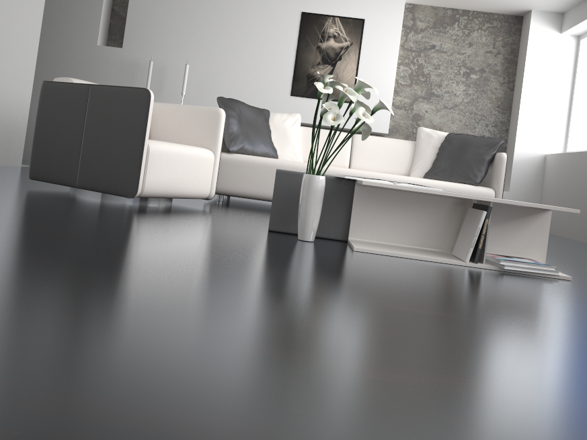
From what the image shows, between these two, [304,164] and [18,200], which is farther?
[304,164]

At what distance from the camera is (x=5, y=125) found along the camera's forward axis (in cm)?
519

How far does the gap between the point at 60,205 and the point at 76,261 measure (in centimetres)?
139

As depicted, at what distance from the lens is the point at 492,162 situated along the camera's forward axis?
463cm

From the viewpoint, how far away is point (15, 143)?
17.8ft

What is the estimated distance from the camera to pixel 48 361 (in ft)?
2.94

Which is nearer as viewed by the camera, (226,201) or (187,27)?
(226,201)

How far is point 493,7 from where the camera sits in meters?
6.73

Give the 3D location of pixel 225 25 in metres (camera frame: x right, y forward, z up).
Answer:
(-0.80, 6.79, 2.30)

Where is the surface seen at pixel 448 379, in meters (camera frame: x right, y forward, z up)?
(0.27, 1.08, -0.28)

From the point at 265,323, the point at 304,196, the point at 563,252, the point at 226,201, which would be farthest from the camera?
the point at 226,201

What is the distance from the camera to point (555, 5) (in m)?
6.36

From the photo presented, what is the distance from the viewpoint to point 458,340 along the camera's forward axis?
4.46 ft

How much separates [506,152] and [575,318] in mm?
5614

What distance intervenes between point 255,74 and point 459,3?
2537 mm

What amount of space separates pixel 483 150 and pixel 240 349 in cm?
397

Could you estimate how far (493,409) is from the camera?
96 cm

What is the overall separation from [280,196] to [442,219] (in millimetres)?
806

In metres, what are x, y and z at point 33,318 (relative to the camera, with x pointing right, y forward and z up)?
(-0.47, 1.08, -0.18)

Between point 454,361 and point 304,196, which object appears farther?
point 304,196

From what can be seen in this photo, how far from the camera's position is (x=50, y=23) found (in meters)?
6.88

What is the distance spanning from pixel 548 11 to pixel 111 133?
550 cm

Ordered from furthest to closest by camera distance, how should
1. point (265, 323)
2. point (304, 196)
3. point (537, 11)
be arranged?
point (537, 11) > point (304, 196) > point (265, 323)
